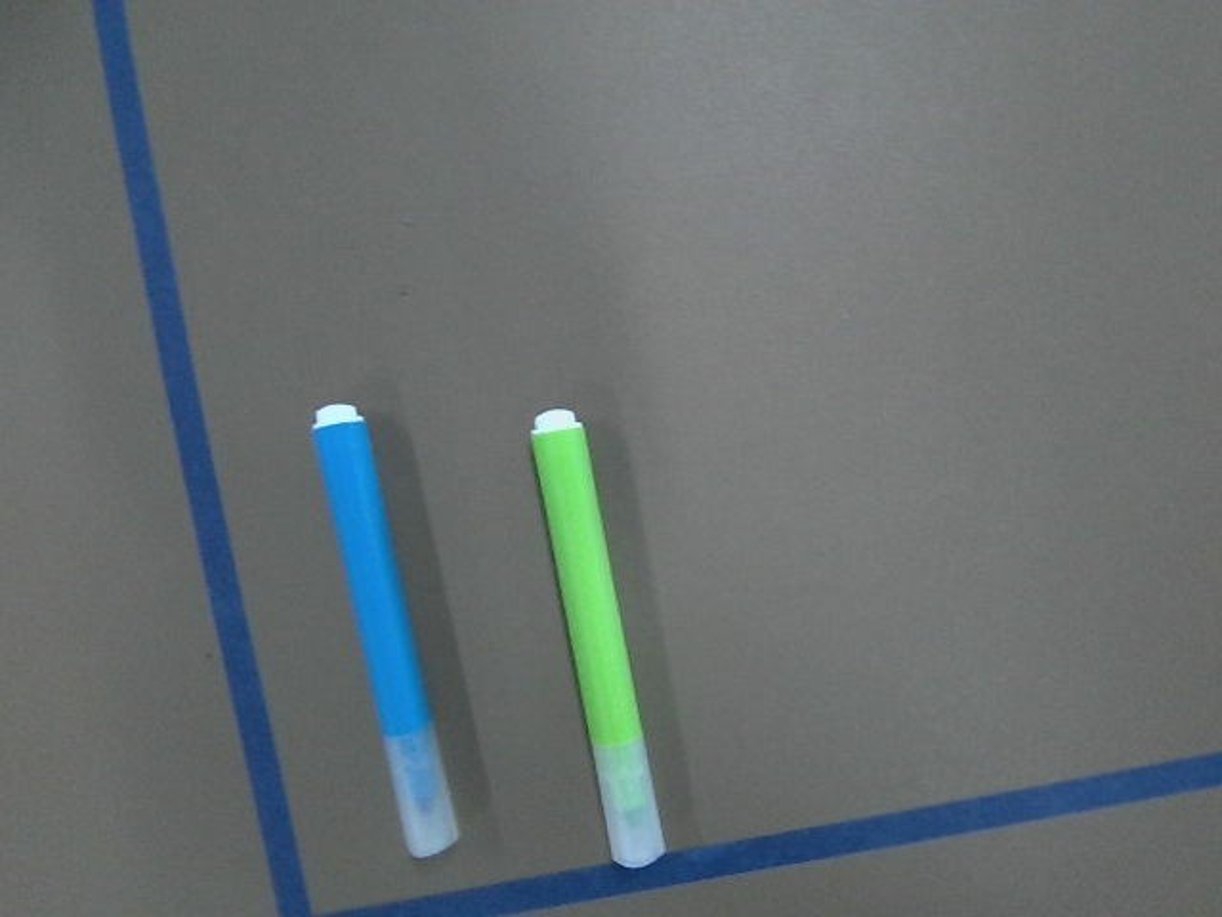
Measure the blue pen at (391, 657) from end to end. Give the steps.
Real span ≈ 13.4 cm
Opposite edges: (334, 406), (436, 853)
Apparent span = √((436 − 334)² + (853 − 406)²) = 458 px
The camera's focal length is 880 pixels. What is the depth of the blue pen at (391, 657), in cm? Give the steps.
Depth = focal length × real span / apparent span = 880 × 13.4 / 458 = 25.7 cm
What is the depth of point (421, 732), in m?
0.256
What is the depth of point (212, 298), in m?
0.271
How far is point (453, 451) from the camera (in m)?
0.268
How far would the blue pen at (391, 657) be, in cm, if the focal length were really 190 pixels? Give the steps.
Depth = focal length × real span / apparent span = 190 × 13.4 / 458 = 5.6 cm
